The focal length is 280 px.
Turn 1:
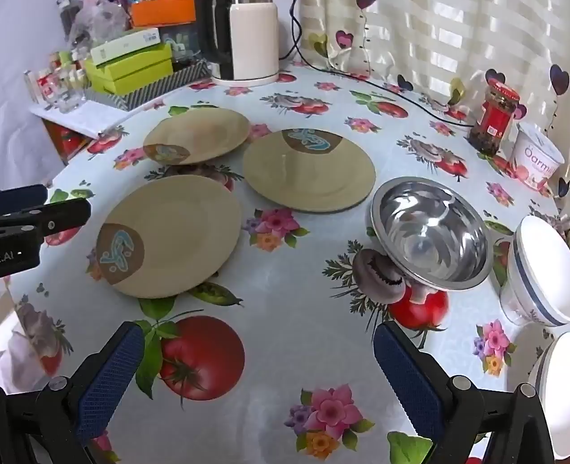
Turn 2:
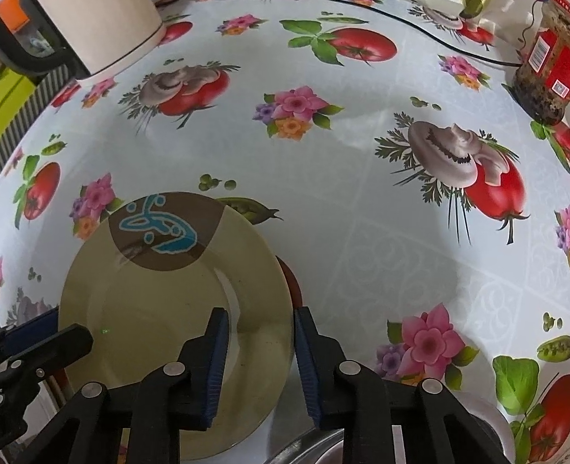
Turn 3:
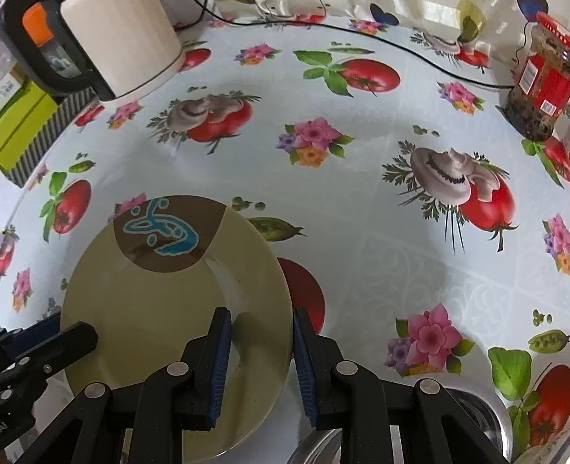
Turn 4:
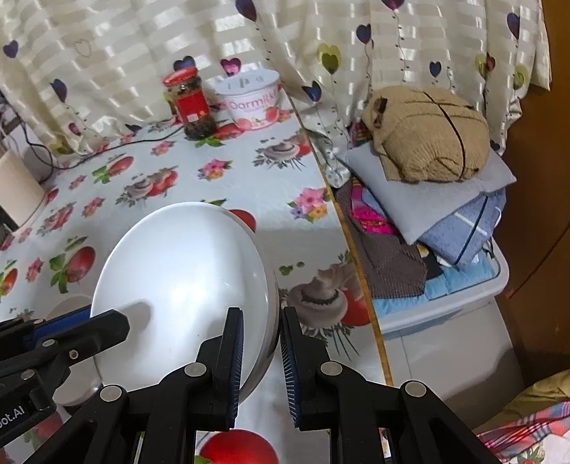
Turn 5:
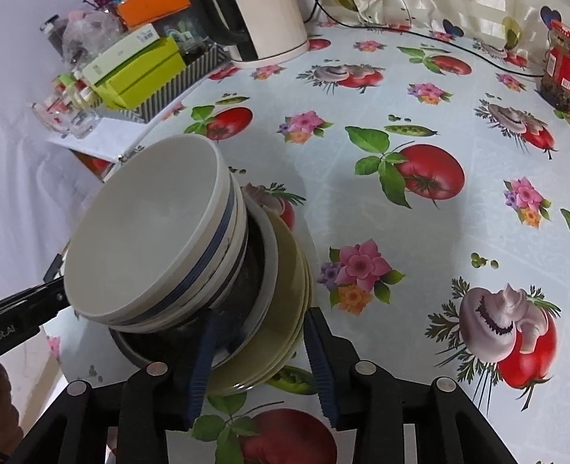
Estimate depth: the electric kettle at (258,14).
12.7 inches.

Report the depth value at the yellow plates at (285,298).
6.3 inches.

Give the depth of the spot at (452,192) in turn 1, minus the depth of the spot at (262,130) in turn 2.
2.7 inches.

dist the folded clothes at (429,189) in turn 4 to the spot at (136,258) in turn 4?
21.2 inches.

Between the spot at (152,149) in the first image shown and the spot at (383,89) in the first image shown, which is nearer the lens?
The spot at (152,149) in the first image shown.

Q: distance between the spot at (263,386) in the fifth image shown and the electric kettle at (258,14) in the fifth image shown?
18.2 inches.

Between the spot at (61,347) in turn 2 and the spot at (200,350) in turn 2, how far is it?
3.6 inches.

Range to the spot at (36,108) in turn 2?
10.3 inches.

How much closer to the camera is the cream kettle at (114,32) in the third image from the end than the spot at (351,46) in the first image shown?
12.3 inches.

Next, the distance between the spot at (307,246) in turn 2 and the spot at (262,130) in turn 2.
3.4 inches.

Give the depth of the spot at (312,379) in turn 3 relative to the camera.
3.0 inches.

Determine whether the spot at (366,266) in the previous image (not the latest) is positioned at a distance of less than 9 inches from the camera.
Nope.

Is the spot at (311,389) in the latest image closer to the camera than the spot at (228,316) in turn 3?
Nope.

